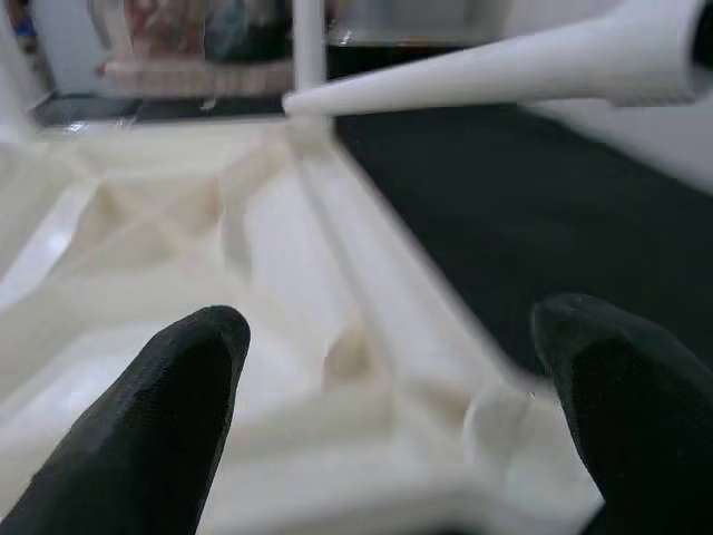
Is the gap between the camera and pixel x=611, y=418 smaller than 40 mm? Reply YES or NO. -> NO
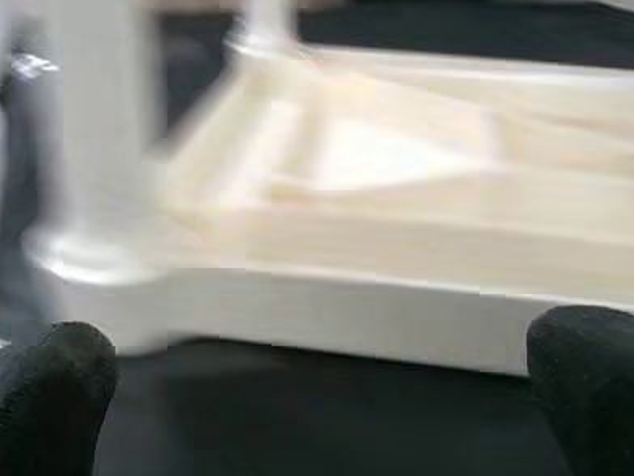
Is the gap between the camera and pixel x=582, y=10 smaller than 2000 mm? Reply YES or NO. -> YES
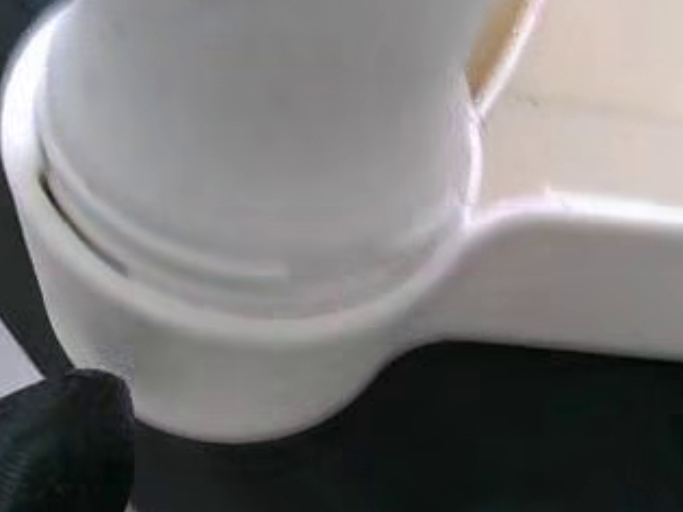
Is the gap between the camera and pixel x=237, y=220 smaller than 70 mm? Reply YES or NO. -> NO
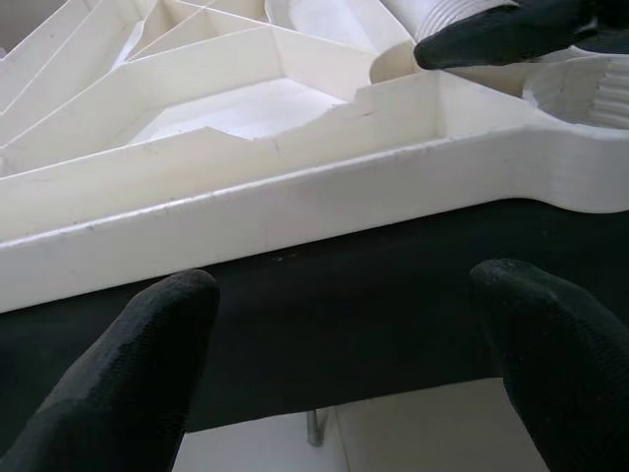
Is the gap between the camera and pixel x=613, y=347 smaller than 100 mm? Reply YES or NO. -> YES
